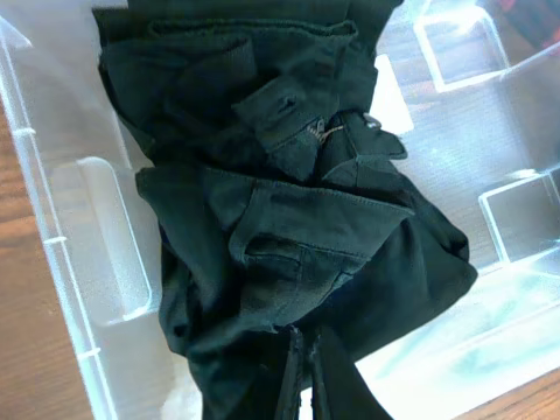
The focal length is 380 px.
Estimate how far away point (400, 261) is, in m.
0.252
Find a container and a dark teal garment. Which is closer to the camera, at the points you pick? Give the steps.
Container: at (531, 124), depth ≈ 33.9 cm
Dark teal garment: at (313, 246), depth ≈ 23.5 cm
Comparison: 23.5 < 33.9
Answer: dark teal garment
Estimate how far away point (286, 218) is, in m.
0.241
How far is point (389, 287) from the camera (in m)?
0.248
